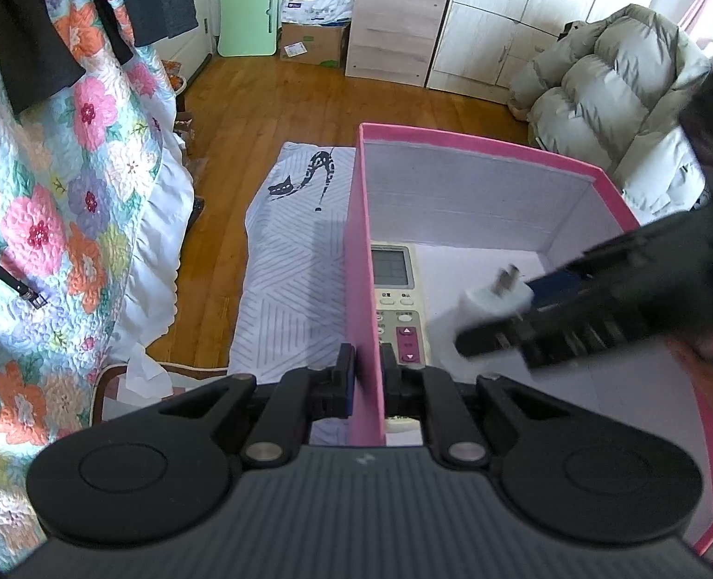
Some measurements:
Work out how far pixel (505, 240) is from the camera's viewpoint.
approx. 28.7 cm
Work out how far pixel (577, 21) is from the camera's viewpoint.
approx. 111.2 cm
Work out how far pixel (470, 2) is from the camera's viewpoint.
approx. 116.8 cm
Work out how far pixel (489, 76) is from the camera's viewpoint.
approx. 153.8 cm
